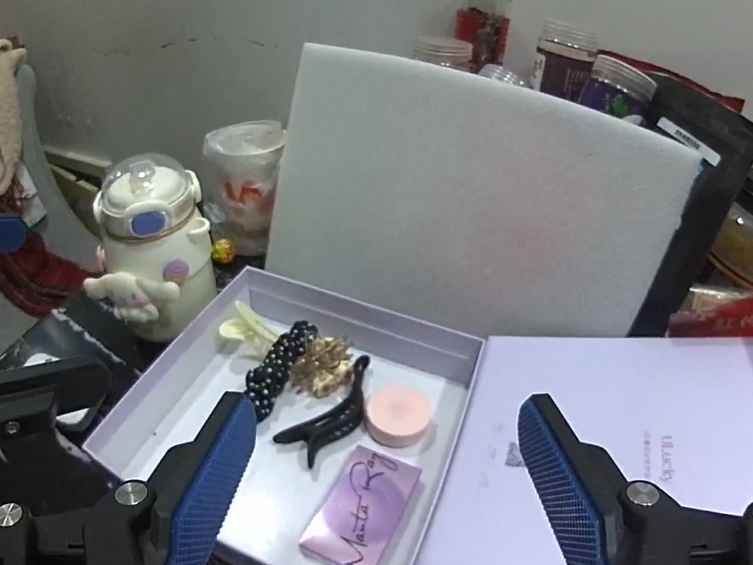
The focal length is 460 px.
<question>I'd like to know the width of the round pink compact near (398, 411). (in m) No need to be exact. Leave out the unit.</question>
<answer>0.05</answer>
<question>please estimate depth for the round pink compact near (398, 411)
(in m) No need to be exact. Leave out the unit.</question>
<answer>0.34</answer>
<question>How far off is the black hair clip near (340, 421) from whoever took this picture (m)? No need to be exact. Leave out the unit.</question>
<answer>0.32</answer>
<question>Give the 3D distance separating the black hair clip near (340, 421) and the round pink compact near (398, 411). (in m) No need to be exact. Leave out the unit.</question>
<answer>0.04</answer>
